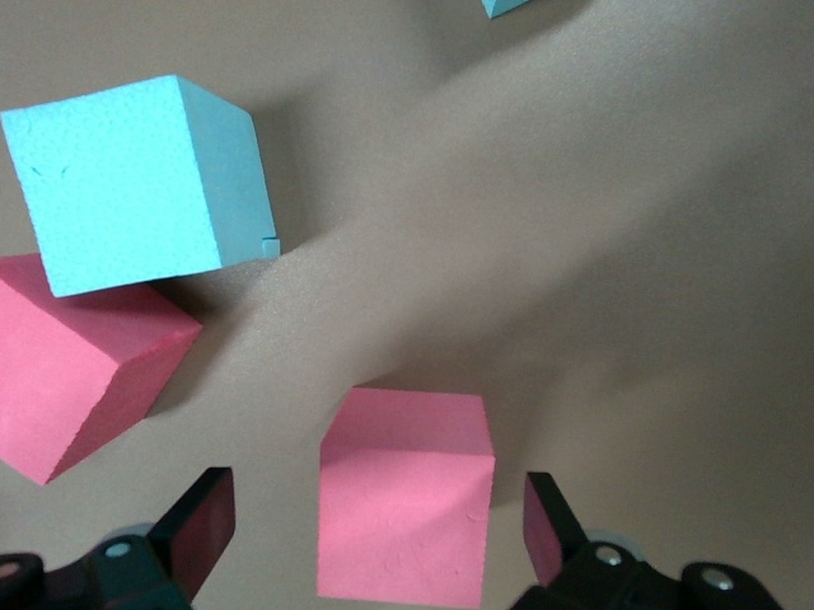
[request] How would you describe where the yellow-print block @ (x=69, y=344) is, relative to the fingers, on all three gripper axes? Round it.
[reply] Not found.
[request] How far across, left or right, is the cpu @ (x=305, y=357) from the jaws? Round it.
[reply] No cpu in view.
